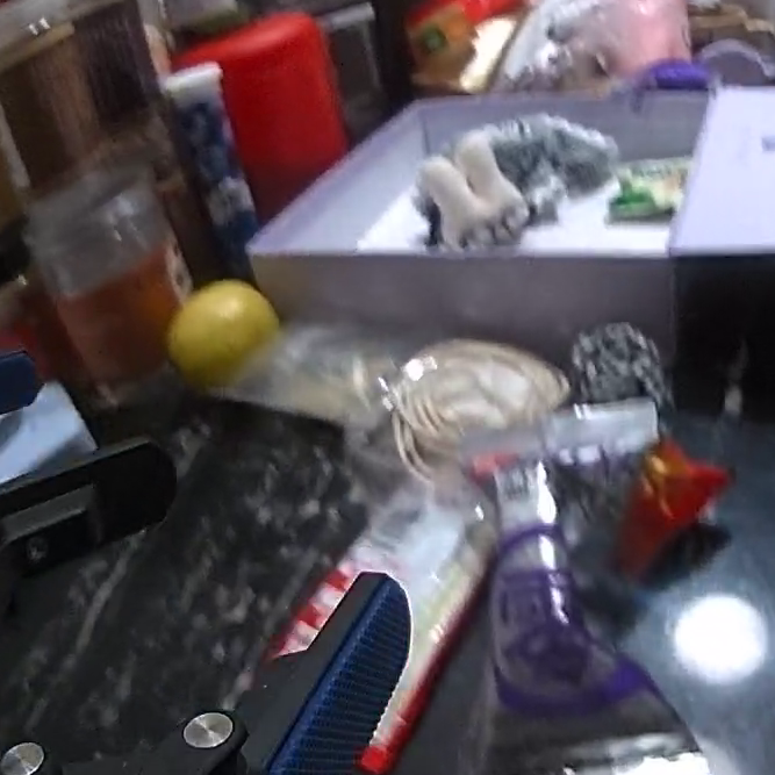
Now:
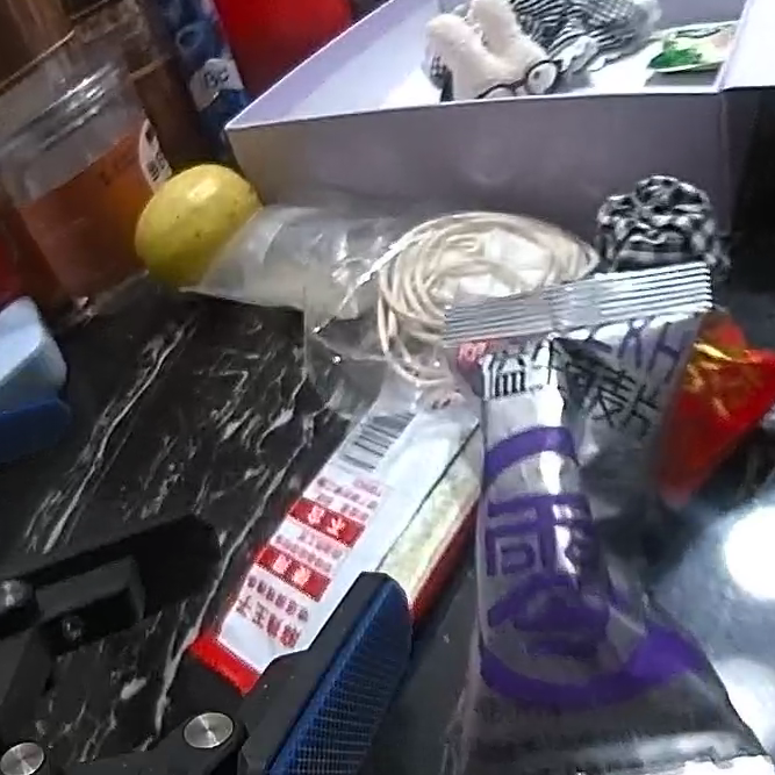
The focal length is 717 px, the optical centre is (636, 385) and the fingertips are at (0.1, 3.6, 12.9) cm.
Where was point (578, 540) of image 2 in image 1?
[567, 599]
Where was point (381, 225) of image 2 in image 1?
[389, 349]
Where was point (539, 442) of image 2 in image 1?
[539, 531]
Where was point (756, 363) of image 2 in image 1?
[693, 473]
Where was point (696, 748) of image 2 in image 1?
[651, 746]
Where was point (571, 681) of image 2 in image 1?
[561, 697]
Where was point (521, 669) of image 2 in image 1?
[526, 688]
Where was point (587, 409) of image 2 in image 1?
[572, 511]
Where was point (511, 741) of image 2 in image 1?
[516, 744]
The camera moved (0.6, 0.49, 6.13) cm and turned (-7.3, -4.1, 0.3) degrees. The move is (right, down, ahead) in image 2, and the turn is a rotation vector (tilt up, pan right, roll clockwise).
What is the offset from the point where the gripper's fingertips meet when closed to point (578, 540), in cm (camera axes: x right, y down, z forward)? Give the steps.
Match in image 1: (567, 599)
Lens distortion: small
Without the rotation = (567, 599) rotated by (7.3, 4.1, -0.3) degrees = (621, 502)
Disparity in x = 621 − 578 = 43 px
Pixels from centre = 621 − 636 = -15 px
Depth = (focal length × move right − pixels from centre × move ahead) / disparity = (717 × 0.6 − (-15) × 6.13) / 43 = (430.2 − (-91.95)) / 43 = 522.15 / 43 = 12.1 cm
Right of the camera = (x − centre x) × depth / focal length = (578 − 636) × 12.1 / 717 = -1.0 cm
Down from the camera = (y − centre y) × depth / focal length = (540 − 385) × 12.1 / 717 = 2.6 cm
Offset = (right, down, depth) − fingertips = (-1.0, 2.6, 12.1) − (0.1, 3.6, 12.9) = (-1.1, -1.0, -0.8) cm
Between the fingers? maybe
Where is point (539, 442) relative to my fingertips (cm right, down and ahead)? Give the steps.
Match in image 1: (539, 531)
Lens distortion: small
Without the rotation = (539, 531) rotated by (7.3, 4.1, -0.3) degrees = (593, 437)
Disparity in x = 593 − 539 = 54 px
Pixels from centre = 593 − 636 = -43 px
Depth = (focal length × move right − pixels from centre × move ahead) / disparity = (717 × 0.6 − (-43) × 6.13) / 54 = (430.2 − (-263.59)) / 54 = 693.79 / 54 = 12.8 cm
Right of the camera = (x − centre x) × depth / focal length = (539 − 636) × 12.8 / 717 = -1.7 cm
Down from the camera = (y − centre y) × depth / focal length = (442 − 385) × 12.8 / 717 = 1.0 cm
Offset = (right, down, depth) − fingertips = (-1.7, 1.0, 12.8) − (0.1, 3.6, 12.9) = (-1.8, -2.6, -0.1) cm
Between the fingers? no
